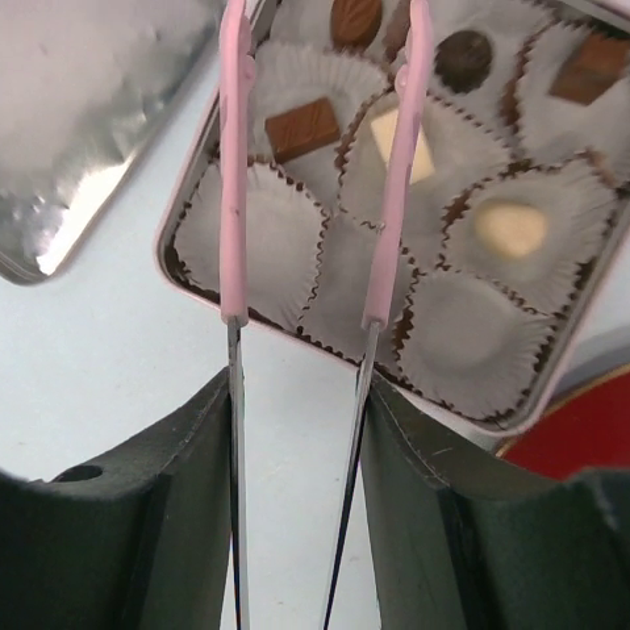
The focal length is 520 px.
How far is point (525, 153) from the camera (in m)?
0.23
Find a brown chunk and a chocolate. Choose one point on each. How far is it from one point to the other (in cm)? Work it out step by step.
Brown chunk: at (304, 129), depth: about 24.7 cm
Chocolate: at (464, 51), depth: about 24.3 cm
Difference across the image: about 8.4 cm
Depth difference = 24.7 - 24.3 = 0.4 cm
Total distance = sqrt(difference across the image^2 + depth difference^2) = sqrt(8.4^2 + 0.4^2) = 8.4 cm
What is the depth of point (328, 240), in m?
0.25
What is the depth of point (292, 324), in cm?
24.2
